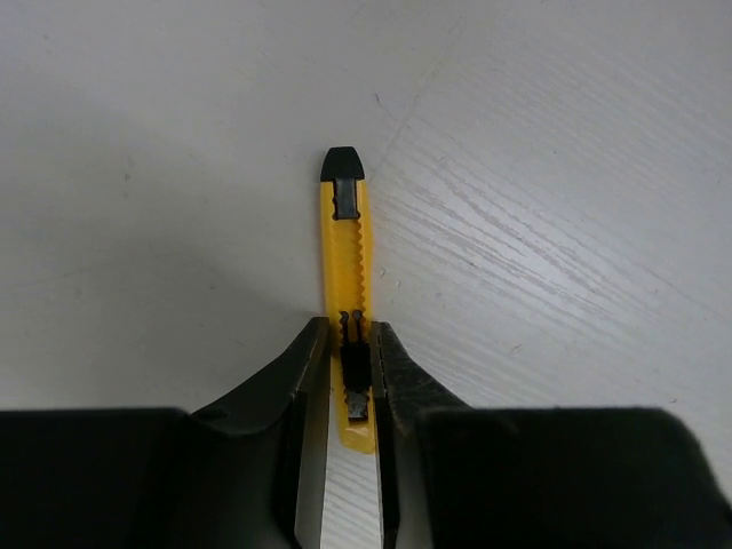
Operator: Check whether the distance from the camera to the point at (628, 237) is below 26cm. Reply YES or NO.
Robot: YES
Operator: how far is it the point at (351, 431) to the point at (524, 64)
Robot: The real-world distance between the point at (351, 431) and the point at (524, 64) is approximately 13.7cm.
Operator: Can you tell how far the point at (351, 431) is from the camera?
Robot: The camera sees the point at (351, 431) at a depth of 15.3cm.
